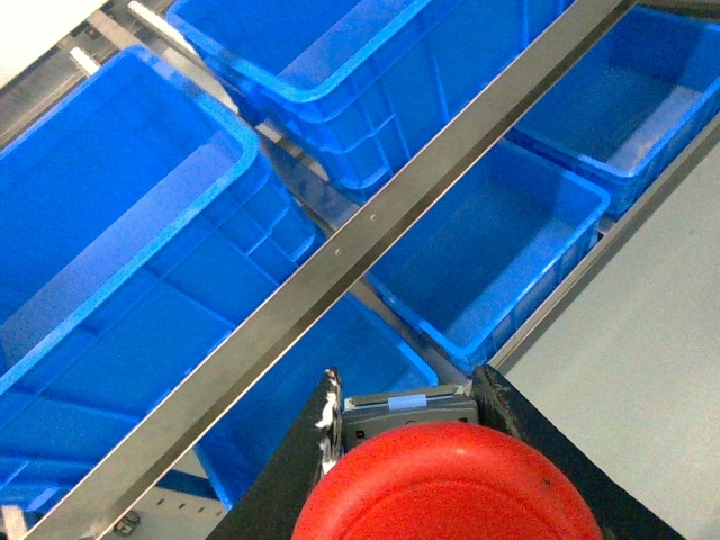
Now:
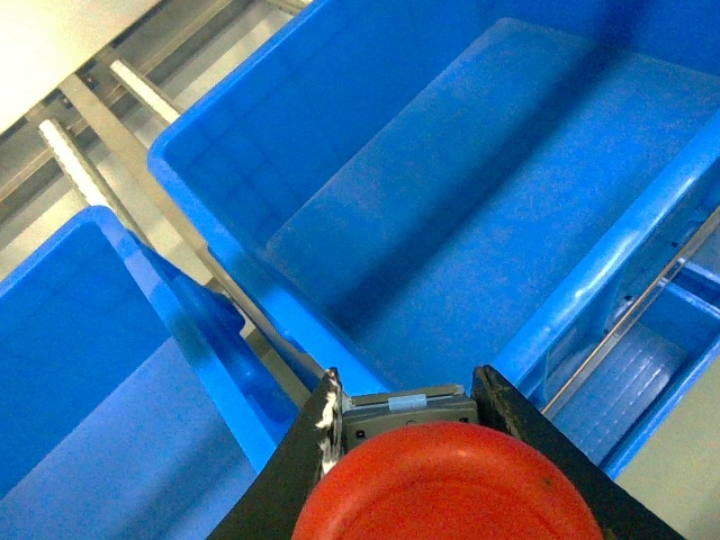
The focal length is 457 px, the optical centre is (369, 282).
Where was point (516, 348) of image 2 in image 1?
[362, 53]
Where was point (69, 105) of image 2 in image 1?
[93, 37]
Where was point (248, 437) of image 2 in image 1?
[226, 118]
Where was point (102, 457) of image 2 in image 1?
[131, 242]
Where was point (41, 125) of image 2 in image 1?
[71, 52]
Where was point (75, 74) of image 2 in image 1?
[99, 11]
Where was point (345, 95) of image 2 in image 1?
out of view
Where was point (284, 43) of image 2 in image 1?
out of view
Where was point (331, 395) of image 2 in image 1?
on the gripper
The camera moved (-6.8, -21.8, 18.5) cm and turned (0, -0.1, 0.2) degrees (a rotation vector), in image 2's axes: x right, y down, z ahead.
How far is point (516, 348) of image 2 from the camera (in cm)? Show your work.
Same point in image 1: (362, 53)
Lens distortion: small
Corrected for the turn = (362, 53) rotated by (0, 0.1, -0.2) degrees = (362, 53)
Shift in y = 53 − 348 = -295 px
Pixels from centre = 53 − 282 = -229 px
Depth = (focal length × move down − pixels from centre × move ahead) / shift = (457 × (-21.8) − (-229) × 18.5) / (-295) = (-9962.6 − (-4236.5)) / (-295) = -5726.1 / (-295) = 19.4 cm
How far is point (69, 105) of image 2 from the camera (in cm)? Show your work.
Same point in image 1: (93, 37)
Lens distortion: small
Corrected for the turn = (93, 37) rotated by (0, 0.1, -0.2) degrees = (93, 38)
Shift in y = 38 − 105 = -67 px
Pixels from centre = 38 − 282 = -244 px
Depth = (focal length × move down − pixels from centre × move ahead) / shift = (457 × (-21.8) − (-244) × 18.5) / (-67) = (-9962.6 − (-4514)) / (-67) = -5448.6 / (-67) = 81.3 cm
